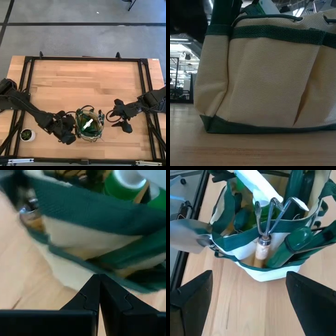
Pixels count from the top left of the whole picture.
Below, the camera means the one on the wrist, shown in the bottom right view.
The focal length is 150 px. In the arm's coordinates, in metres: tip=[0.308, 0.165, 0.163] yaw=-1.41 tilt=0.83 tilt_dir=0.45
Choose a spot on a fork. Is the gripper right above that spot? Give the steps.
Fork: at (264, 240)
Going straight down, the gripper lands at: (273, 302)
Offset right in the image ~ 0.007 m (as if seen from straight overhead; perspective puts the point's pixel left of the landing spot)
Offset up in the image ~ 0.054 m
Image right, in the arm's axes = (cos(yaw), sin(yaw)) = (cos(-1.41), sin(-1.41)) = (0.160, -0.987)
Image up, in the arm's axes = (-sin(yaw), cos(yaw)) = (0.987, 0.160)
Move = offset right * image right + offset up * image up = 0.007 * (0.160, -0.987) + 0.054 * (0.987, 0.160) = (0.054, 0.002) m
Target = tip + move = (0.308, 0.165) + (0.054, 0.002) = (0.362, 0.167) m
Distance to move = sqrt(0.054**2 + 0.002**2) = 0.054 m
Lined up (within 0.02 m)? 0.054 >= 0.02, so no
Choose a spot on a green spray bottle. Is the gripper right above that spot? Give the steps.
Green spray bottle: at (262, 189)
Going straight down, the gripper lands at: (273, 302)
Offset right in the image ~ 0.011 m (as if seen from straight overhead; perspective puts the point's pixel left of the landing spot)
Offset up in the image ~ 0.111 m
Image right, in the arm's axes = (cos(yaw), sin(yaw)) = (cos(-1.41), sin(-1.41)) = (0.160, -0.987)
Image up, in the arm's axes = (-sin(yaw), cos(yaw)) = (0.987, 0.160)
Move = offset right * image right + offset up * image up = 0.011 * (0.160, -0.987) + 0.111 * (0.987, 0.160) = (0.111, 0.007) m
Target = tip + move = (0.308, 0.165) + (0.111, 0.007) = (0.419, 0.172) m
Distance to move = sqrt(0.111**2 + 0.007**2) = 0.111 m
Lined up (within 0.02 m)? 0.111 >= 0.02, so no
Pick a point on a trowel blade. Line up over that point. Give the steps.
Trowel blade: at (182, 234)
Going straight down, the gripper lands at: (273, 302)
Offset right in the image ~ -0.090 m
Offset up in the image ~ 0.066 m
Image right, in the arm's axes = (cos(yaw), sin(yaw)) = (cos(-1.41), sin(-1.41)) = (0.160, -0.987)
Image up, in the arm's axes = (-sin(yaw), cos(yaw)) = (0.987, 0.160)
Move = offset right * image right + offset up * image up = -0.090 * (0.160, -0.987) + 0.066 * (0.987, 0.160) = (0.051, 0.099) m
Target = tip + move = (0.308, 0.165) + (0.051, 0.099) = (0.359, 0.264) m
Distance to move = sqrt(0.051**2 + 0.099**2) = 0.111 m
Lined up before moving (within 0.02 m)? 0.111 >= 0.02, so no
